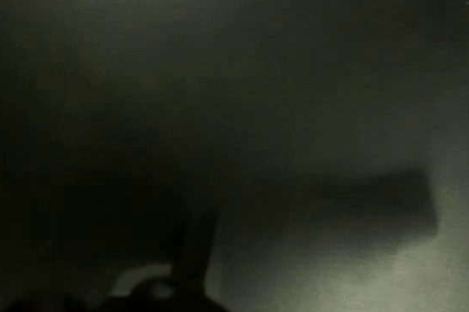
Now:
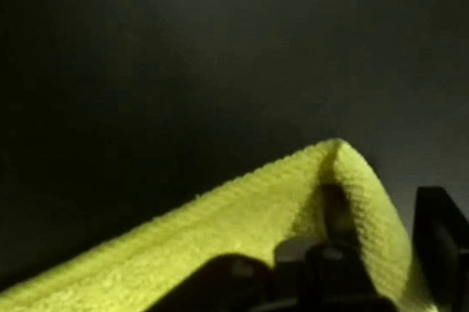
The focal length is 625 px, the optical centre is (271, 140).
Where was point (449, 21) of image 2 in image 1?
[248, 161]
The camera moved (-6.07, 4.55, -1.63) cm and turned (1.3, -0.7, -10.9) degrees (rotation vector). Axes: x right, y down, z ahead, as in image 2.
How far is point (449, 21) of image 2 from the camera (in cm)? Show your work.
Match in image 1: (248, 161)
Lens distortion: small
Without the rotation = (248, 161) rotated by (-1.3, 0.7, 10.9) degrees = (251, 171)
Disparity in x = 251 - 449 = -198 px
Pixels from centre = 251 - 271 = -20 px
Depth = (focal length * move right - pixels from centre * move ahead) / disparity = (625 * (-6.07) - (-20) * (-1.63)) / (-198) = (-3793.75 - 32.6) / (-198) = -3826.35 / (-198) = 19.3 cm
